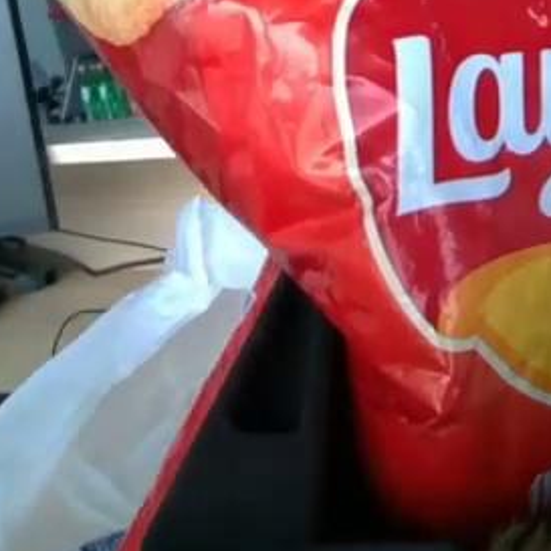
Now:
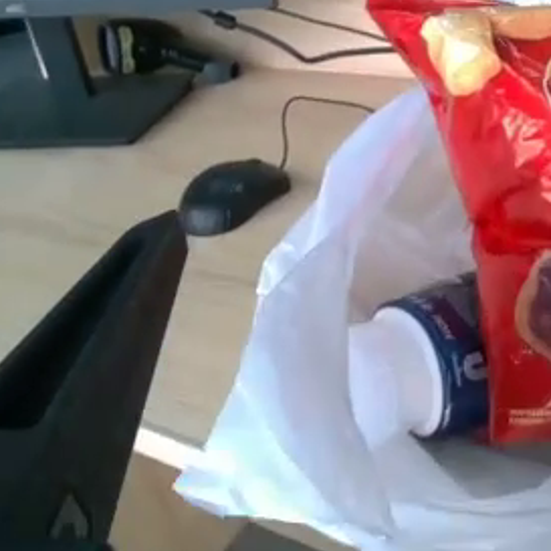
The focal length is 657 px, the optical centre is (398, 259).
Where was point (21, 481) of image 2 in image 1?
on the gripper
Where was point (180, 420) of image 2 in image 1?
out of view
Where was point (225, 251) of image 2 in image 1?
out of view
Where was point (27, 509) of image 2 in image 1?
on the gripper
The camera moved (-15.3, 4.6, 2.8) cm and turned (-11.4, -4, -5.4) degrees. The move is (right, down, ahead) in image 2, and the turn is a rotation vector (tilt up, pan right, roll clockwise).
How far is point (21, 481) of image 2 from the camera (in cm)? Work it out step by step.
In image 1: it moves with the camera, so can't triangulate
Estimated depth ≈ 6.5 cm
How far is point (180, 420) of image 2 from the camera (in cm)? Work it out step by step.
In image 1: out of view, so can't triangulate
Estimated depth ≈ 29.5 cm
